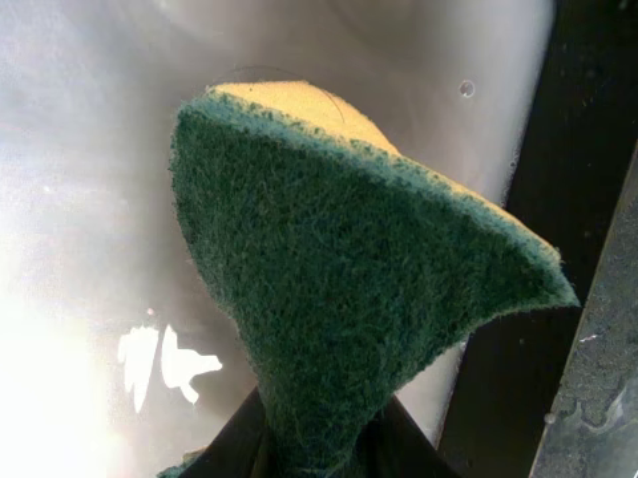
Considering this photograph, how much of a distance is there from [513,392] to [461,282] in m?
0.075

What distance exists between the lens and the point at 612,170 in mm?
104

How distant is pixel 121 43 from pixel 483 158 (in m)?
0.109

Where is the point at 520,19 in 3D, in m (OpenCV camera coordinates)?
(0.060, -0.066, 0.127)

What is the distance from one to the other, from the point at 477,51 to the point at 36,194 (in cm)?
13.3

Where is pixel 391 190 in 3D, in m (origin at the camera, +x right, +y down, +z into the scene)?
(0.010, -0.007, 0.061)

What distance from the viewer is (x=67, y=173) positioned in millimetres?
119

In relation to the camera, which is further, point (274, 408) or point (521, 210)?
point (521, 210)

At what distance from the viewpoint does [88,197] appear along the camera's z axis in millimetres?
121

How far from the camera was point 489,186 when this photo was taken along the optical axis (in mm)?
135

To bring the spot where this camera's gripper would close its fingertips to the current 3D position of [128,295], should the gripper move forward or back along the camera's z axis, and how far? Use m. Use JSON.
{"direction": "forward", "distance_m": 0.032}

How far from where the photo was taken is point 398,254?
0.062 meters

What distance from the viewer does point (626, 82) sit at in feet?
0.341

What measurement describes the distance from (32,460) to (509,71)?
0.188 metres

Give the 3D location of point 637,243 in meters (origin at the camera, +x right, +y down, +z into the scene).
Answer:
(0.110, 0.002, 0.146)

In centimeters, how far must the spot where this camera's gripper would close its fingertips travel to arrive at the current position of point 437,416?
6.8

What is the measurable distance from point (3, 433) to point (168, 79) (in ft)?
0.380

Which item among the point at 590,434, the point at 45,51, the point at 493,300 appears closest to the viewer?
the point at 493,300

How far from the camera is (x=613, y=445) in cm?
15.9

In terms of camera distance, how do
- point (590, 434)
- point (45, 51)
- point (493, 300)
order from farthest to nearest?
1. point (590, 434)
2. point (45, 51)
3. point (493, 300)

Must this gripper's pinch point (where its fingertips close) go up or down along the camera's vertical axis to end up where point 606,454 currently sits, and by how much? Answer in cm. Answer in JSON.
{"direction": "down", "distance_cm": 4.7}

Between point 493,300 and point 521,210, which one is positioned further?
point 521,210

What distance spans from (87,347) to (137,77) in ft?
0.260

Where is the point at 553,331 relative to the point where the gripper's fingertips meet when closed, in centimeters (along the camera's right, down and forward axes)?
(6.0, -1.0, 1.4)

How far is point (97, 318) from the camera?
4.99 inches

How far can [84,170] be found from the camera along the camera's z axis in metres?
0.119

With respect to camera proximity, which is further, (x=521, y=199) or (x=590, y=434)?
(x=590, y=434)
